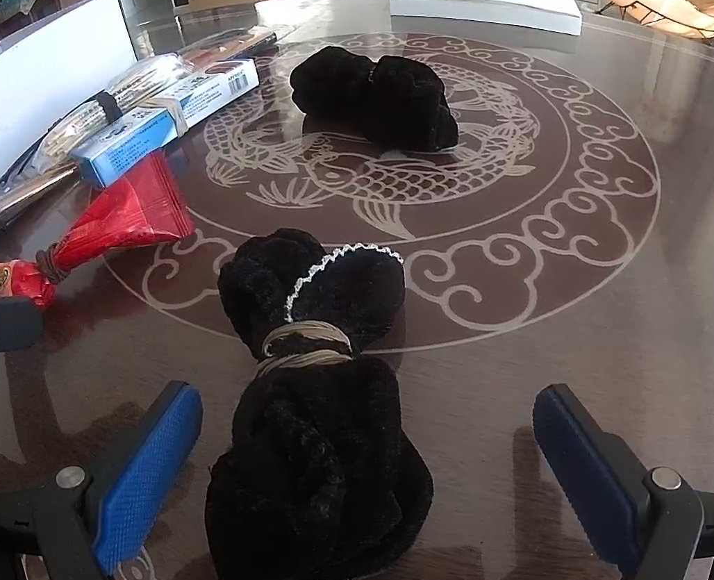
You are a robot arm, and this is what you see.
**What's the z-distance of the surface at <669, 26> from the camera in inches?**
The camera is separated from the surface at <669, 26> by 49.8 in.

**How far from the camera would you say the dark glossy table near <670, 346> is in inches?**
Seen from the camera, the dark glossy table near <670, 346> lies at a depth of 5.0 in.

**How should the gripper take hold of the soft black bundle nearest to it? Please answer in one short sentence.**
It should close gently around the sides of the bundle, as the fabric is soft and will deform under pressure.

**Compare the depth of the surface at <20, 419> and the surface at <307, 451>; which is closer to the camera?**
Of the surface at <20, 419> and the surface at <307, 451>, the lower depth value goes to the surface at <307, 451>.

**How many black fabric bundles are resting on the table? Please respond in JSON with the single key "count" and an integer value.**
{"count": 2}

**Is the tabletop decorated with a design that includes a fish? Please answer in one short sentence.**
Yes, the circular design on the tabletop includes a fish with scales.

